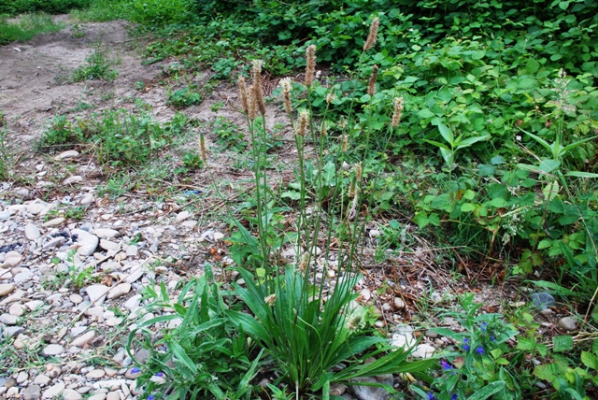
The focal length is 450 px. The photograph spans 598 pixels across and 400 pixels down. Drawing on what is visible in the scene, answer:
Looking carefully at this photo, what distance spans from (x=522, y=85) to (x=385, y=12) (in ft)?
6.50

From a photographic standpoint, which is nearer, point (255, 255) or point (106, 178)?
point (255, 255)

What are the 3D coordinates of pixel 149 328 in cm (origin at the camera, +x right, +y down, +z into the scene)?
(-69, 60, 208)

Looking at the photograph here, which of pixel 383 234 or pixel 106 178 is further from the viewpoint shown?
pixel 106 178

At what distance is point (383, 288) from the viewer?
2.20m

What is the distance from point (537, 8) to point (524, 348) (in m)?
3.74

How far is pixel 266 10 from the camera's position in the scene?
18.4ft

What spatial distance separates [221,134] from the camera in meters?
3.75

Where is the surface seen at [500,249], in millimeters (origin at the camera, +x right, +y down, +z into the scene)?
(1110, 270, 2469)

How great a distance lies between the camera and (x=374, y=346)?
1903 millimetres

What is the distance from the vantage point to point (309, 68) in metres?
1.31

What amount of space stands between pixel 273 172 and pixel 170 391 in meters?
1.92

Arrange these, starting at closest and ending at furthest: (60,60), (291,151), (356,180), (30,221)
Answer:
1. (356,180)
2. (30,221)
3. (291,151)
4. (60,60)

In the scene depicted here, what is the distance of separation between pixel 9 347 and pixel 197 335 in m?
0.96

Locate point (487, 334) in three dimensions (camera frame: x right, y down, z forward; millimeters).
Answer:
(651, 464, 1550)

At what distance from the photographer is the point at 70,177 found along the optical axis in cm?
334

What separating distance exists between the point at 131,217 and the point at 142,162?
704 mm

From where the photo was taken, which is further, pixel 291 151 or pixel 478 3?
pixel 478 3

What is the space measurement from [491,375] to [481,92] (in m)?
2.46

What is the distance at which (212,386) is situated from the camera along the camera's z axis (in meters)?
1.56

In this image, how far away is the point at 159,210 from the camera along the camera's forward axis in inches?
117

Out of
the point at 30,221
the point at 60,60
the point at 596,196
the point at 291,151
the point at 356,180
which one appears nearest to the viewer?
the point at 356,180

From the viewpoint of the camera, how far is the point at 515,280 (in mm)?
2336
